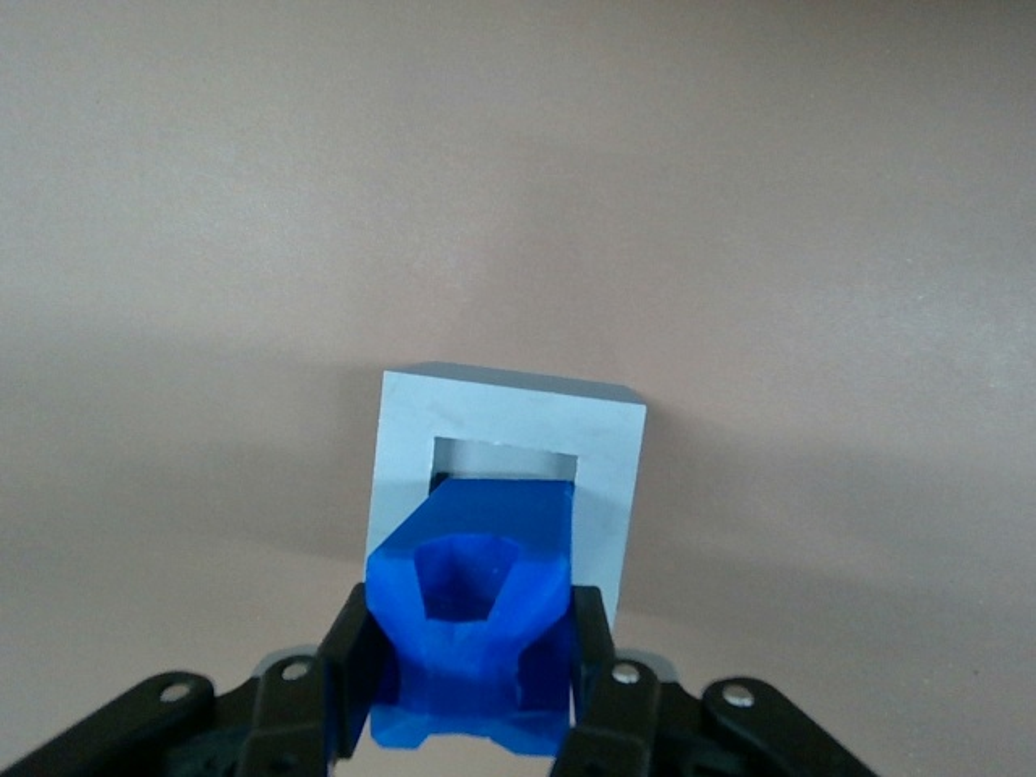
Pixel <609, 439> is 8 cm above the table.
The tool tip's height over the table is 14 cm.
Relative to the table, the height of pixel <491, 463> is 7 cm.
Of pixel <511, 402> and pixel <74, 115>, pixel <511, 402> is higher.
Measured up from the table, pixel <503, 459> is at 7 cm.
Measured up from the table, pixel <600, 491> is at 8 cm.
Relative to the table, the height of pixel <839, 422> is 0 cm.
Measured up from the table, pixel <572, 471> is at 7 cm.
